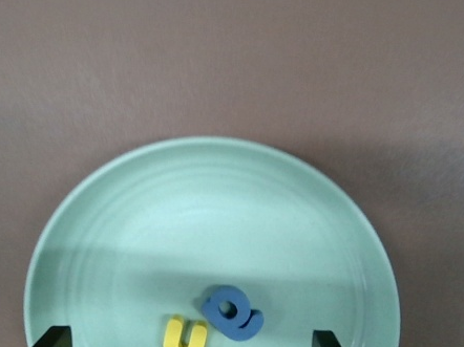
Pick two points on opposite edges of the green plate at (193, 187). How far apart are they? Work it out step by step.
Physical size ≈ 19.6 cm
Edges: (25, 290), (397, 290)
Size in pixels = 397 - 25 = 372 px
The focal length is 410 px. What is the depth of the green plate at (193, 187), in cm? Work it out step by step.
Depth = focal length × physical size / size in pixels = 410 × 19.6 / 372 = 21.6 cm
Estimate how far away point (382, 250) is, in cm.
20.3
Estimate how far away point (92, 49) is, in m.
0.23
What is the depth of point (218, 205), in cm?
22.7
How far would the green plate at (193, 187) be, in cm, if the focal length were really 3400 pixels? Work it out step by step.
Depth = focal length × physical size / size in pixels = 3400 × 19.6 / 372 = 179.1 cm
